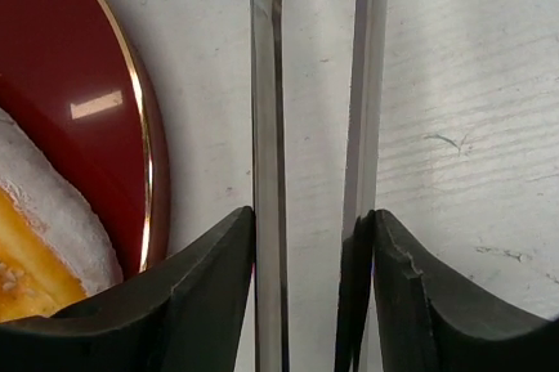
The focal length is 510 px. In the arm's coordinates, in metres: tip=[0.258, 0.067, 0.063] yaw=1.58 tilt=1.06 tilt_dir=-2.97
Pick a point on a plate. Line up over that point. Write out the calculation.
Plate: pixel (17, 21)
Going straight down, the gripper lands at: (351, 227)
Gap right in the picture ≈ -0.169 m
Gap up in the picture ≈ 0.102 m
Picture right, in the arm's axes = (cos(yaw), sin(yaw)) = (cos(1.58), sin(1.58)) = (-0.009, 1.000)
Picture up, in the arm's axes = (-sin(yaw), cos(yaw)) = (-1.000, -0.009)
Move = gap right × picture right + gap up × picture up = -0.169 × (-0.009, 1.000) + 0.102 × (-1.000, -0.009) = (-0.100, -0.170) m
Target = tip + move = (0.258, 0.067) + (-0.100, -0.170) = (0.158, -0.103) m
Distance to move = √((-0.100)² + (-0.170)²) = 0.197 m
Lined up to begin with (within 0.02 m)? 0.197 ≥ 0.02, so no
